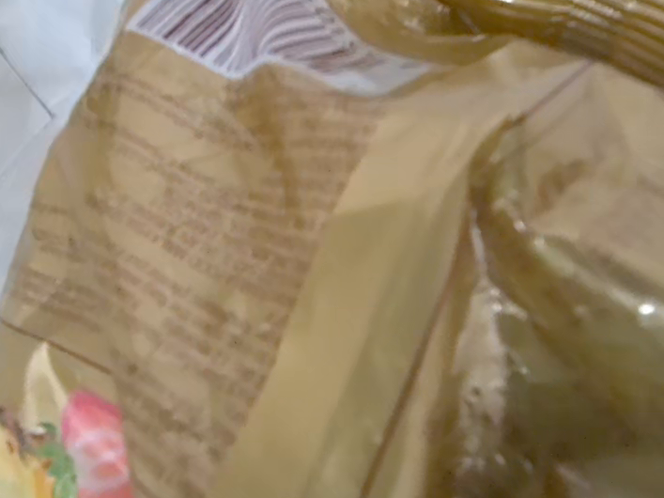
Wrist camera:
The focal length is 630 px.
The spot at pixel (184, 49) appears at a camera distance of 101 mm.
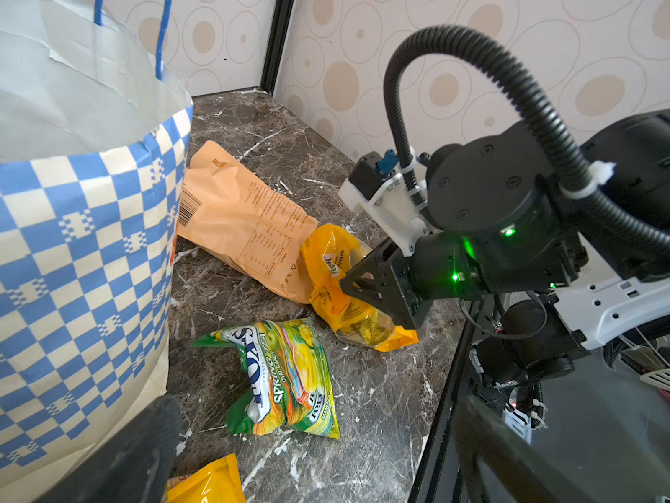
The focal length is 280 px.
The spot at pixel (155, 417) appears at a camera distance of 77 mm.
